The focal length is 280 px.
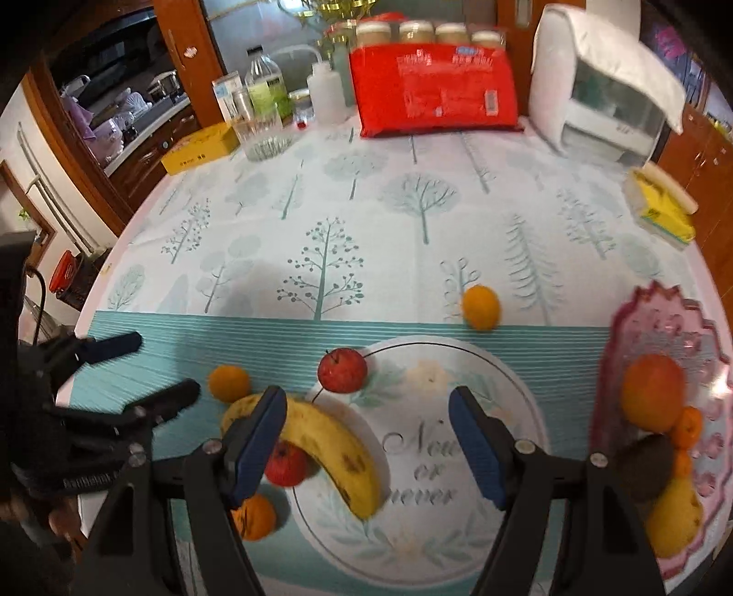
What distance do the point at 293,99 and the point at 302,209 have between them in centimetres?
32.0

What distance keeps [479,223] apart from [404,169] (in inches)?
5.21

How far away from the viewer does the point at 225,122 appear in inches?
17.22

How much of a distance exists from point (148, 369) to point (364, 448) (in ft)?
0.821

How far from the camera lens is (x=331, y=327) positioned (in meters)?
0.236

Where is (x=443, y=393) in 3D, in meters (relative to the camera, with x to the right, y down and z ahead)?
(0.057, 0.059, 0.200)

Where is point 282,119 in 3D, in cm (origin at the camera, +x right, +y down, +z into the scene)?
(-17.2, -39.5, 44.5)

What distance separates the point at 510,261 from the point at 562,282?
0.061 metres

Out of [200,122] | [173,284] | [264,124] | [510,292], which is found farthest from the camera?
[200,122]

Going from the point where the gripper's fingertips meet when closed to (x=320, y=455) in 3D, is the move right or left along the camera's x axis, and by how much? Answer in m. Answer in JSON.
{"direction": "left", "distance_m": 0.032}

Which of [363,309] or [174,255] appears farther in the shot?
[174,255]

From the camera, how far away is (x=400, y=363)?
21.5 centimetres

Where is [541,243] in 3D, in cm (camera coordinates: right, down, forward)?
(19.0, -7.8, 25.6)

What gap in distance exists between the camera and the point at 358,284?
0.831 ft

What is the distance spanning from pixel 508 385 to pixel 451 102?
1.333 feet

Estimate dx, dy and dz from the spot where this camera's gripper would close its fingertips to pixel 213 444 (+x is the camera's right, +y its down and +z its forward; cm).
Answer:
(-4.8, 0.3, -6.1)

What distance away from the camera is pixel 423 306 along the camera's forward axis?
236 millimetres

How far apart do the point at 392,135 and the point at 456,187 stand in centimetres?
16.7

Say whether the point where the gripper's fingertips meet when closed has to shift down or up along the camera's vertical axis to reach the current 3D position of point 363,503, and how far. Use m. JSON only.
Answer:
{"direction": "down", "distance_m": 0.083}

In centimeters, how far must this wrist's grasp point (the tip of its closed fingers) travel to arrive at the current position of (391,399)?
8.0

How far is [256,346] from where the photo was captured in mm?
235

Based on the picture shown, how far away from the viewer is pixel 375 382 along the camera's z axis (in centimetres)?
21.0

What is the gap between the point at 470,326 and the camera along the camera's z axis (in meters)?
0.223

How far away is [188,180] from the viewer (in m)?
0.417

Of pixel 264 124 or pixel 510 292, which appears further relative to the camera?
pixel 264 124

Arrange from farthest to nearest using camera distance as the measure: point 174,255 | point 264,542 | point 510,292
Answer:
point 174,255, point 510,292, point 264,542

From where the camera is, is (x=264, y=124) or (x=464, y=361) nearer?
(x=464, y=361)
